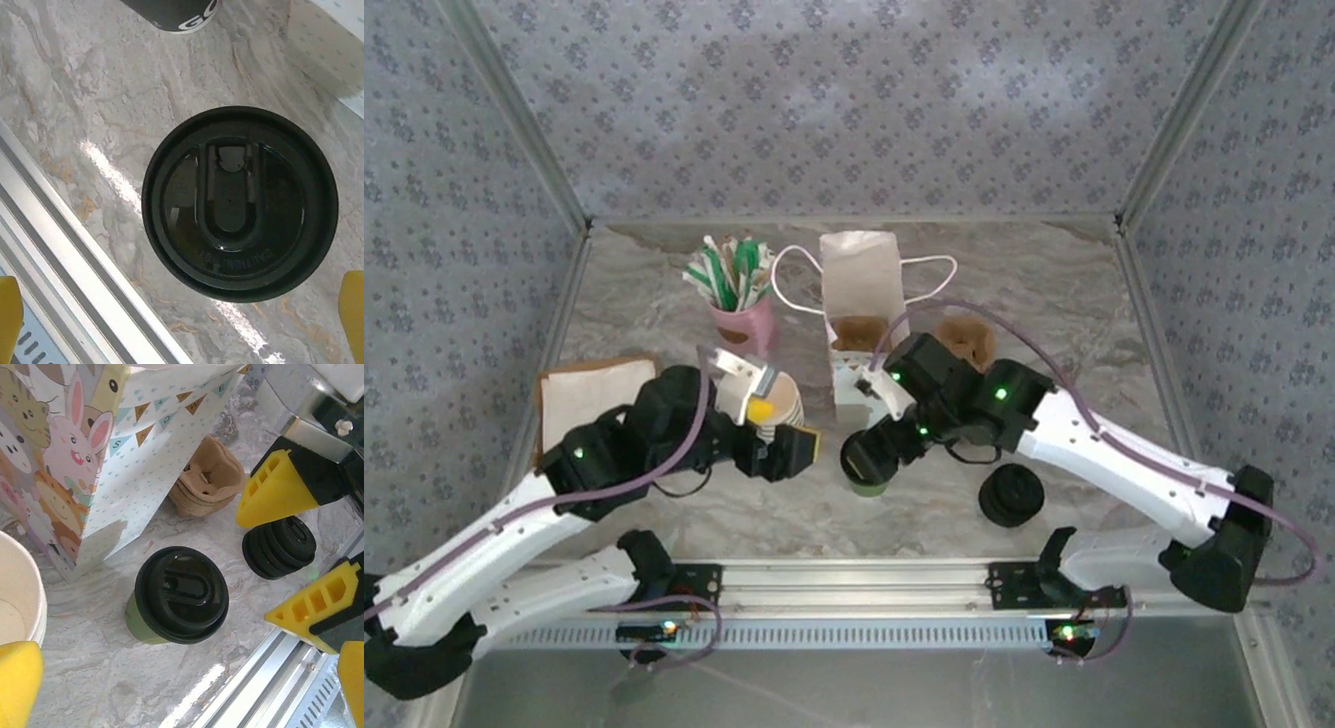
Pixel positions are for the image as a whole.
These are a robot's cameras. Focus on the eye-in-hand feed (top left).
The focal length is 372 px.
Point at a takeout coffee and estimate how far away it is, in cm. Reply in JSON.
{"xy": [240, 205], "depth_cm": 15.5}
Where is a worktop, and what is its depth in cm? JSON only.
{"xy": [81, 94], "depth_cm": 31.6}
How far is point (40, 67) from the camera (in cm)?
32.7
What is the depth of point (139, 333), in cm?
29.4
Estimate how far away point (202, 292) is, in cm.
16.6
